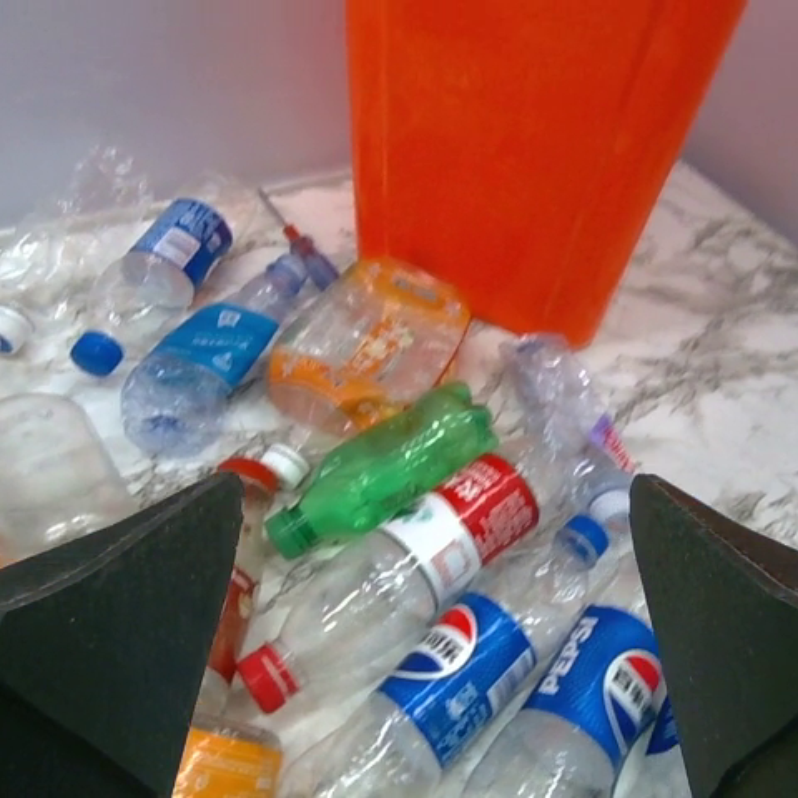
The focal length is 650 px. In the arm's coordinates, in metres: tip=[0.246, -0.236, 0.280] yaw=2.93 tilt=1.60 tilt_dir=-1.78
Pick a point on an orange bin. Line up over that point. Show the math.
Orange bin: at (519, 125)
Where the gripper would land: (387, 739)
Gap right in the image ≈ 0.055 m
Gap up in the image ≈ 0.344 m
Image right, in the arm's axes = (cos(yaw), sin(yaw)) = (cos(2.93), sin(2.93)) = (-0.978, 0.210)
Image up, in the arm's axes = (-sin(yaw), cos(yaw)) = (-0.210, -0.978)
Move = gap right × image right + gap up × image up = 0.055 × (-0.978, 0.210) + 0.344 × (-0.210, -0.978) = (-0.126, -0.325) m
New position = tip + move = (0.246, -0.236) + (-0.126, -0.325) = (0.120, -0.561) m
Length of the move = √((-0.126)² + (-0.325)²) = 0.349 m
Lined up to begin with (within 0.02 m)? 0.349 ≥ 0.02, so no
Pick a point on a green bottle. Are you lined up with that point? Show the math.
Green bottle: at (409, 453)
Where the gripper would land: (387, 739)
Gap right in the image ≈ 0.002 m
Gap up in the image ≈ 0.169 m
Image right, in the arm's axes = (cos(yaw), sin(yaw)) = (cos(2.93), sin(2.93)) = (-0.978, 0.210)
Image up, in the arm's axes = (-sin(yaw), cos(yaw)) = (-0.210, -0.978)
Move = gap right × image right + gap up × image up = 0.002 × (-0.978, 0.210) + 0.169 × (-0.210, -0.978) = (-0.037, -0.165) m
New position = tip + move = (0.246, -0.236) + (-0.037, -0.165) = (0.209, -0.401) m
Length of the move = √((-0.037)² + (-0.165)²) = 0.169 m
Lined up (within 0.02 m)? 0.169 ≥ 0.02, so no
